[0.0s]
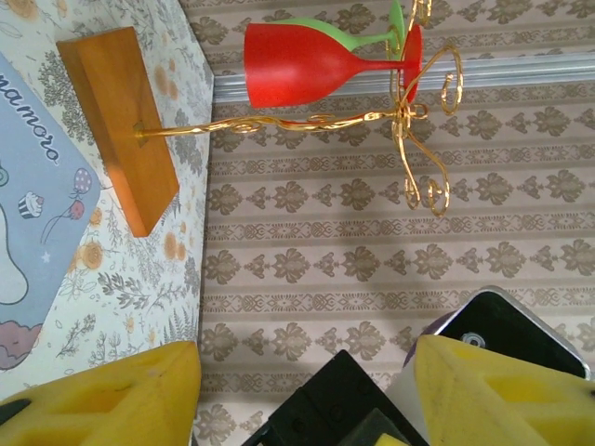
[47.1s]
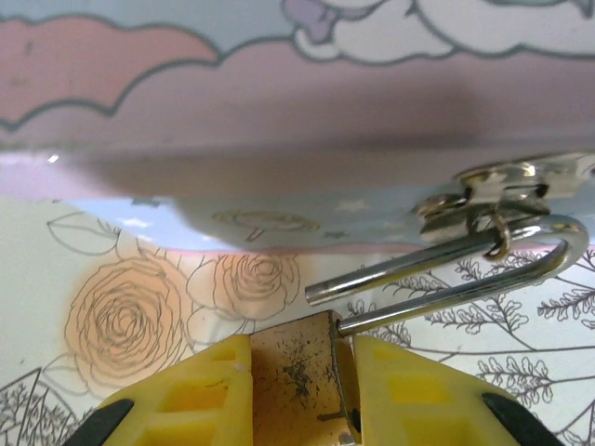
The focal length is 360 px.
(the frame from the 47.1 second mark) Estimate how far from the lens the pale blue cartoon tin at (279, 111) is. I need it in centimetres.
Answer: 3.8 centimetres
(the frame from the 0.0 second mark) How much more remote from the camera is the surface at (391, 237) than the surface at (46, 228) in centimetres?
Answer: 50.6 centimetres
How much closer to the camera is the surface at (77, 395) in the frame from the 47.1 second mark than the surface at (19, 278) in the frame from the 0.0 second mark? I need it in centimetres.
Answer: 7.9 centimetres
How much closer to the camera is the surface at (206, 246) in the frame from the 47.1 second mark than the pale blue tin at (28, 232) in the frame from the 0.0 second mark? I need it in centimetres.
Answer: 8.9 centimetres
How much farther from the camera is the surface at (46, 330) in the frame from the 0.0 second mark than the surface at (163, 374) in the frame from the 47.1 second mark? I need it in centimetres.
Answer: 22.1 centimetres
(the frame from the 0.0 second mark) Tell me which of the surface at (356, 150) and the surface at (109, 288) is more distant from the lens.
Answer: the surface at (356, 150)
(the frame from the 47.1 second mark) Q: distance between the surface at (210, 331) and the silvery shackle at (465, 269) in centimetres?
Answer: 7.7 centimetres
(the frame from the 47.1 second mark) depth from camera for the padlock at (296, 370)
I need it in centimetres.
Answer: 8.3 centimetres
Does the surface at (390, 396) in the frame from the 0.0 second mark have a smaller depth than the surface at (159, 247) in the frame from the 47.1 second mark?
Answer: no
